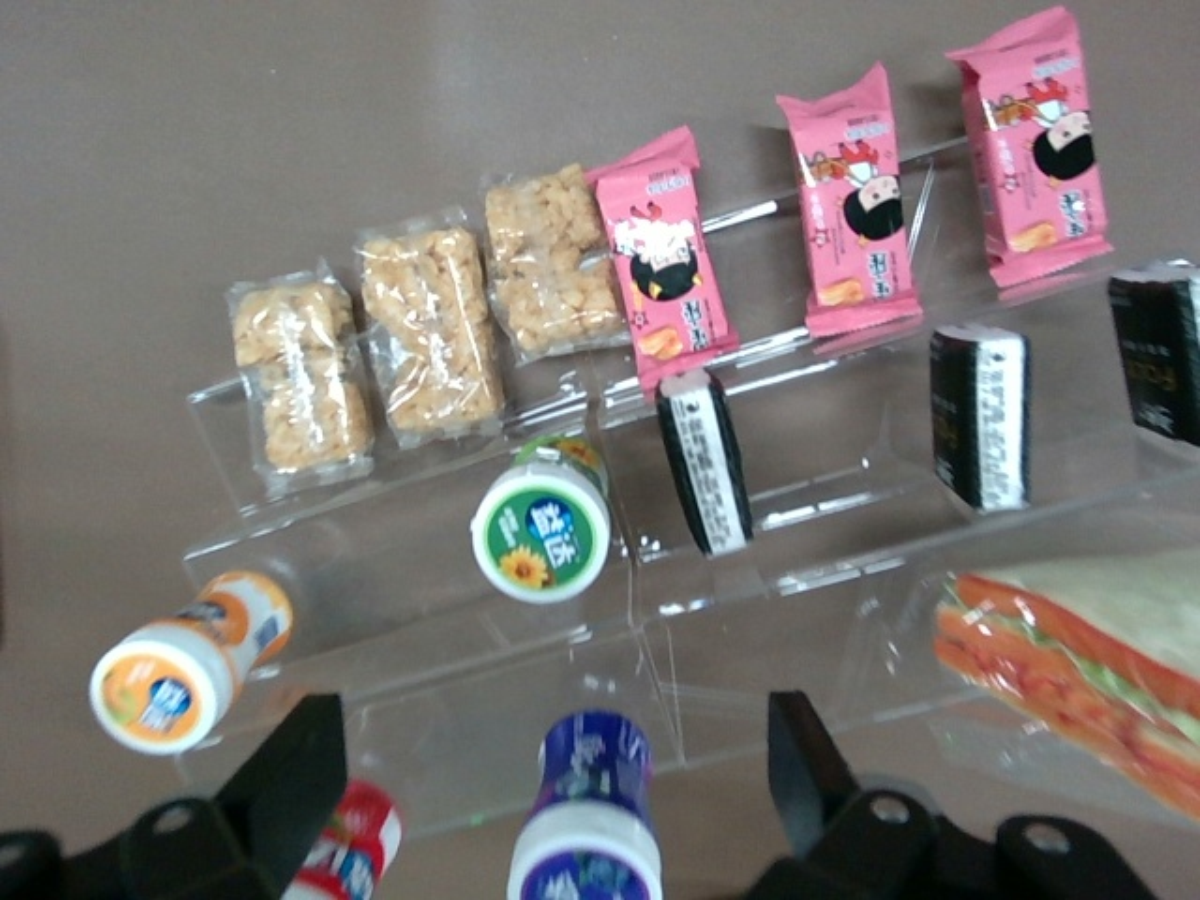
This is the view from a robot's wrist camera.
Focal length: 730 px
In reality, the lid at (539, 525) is 0.055 meters wide.
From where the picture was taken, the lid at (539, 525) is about 0.288 meters away.
